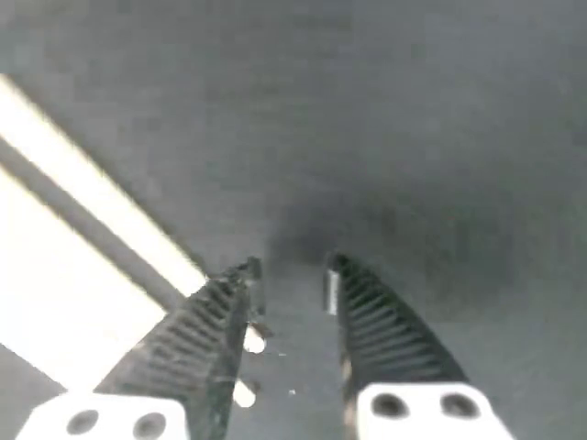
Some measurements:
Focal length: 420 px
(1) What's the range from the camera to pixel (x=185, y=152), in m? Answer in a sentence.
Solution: The camera sees pixel (x=185, y=152) at a depth of 0.117 m.
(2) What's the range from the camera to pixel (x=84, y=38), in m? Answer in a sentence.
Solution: The camera sees pixel (x=84, y=38) at a depth of 0.105 m.
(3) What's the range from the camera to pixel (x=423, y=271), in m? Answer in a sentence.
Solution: The camera sees pixel (x=423, y=271) at a depth of 0.132 m.
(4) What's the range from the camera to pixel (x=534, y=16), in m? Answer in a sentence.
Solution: The camera sees pixel (x=534, y=16) at a depth of 0.101 m.
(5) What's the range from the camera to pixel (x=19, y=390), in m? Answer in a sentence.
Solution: The camera sees pixel (x=19, y=390) at a depth of 0.157 m.
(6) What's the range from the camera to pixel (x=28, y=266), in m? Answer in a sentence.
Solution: The camera sees pixel (x=28, y=266) at a depth of 0.134 m.
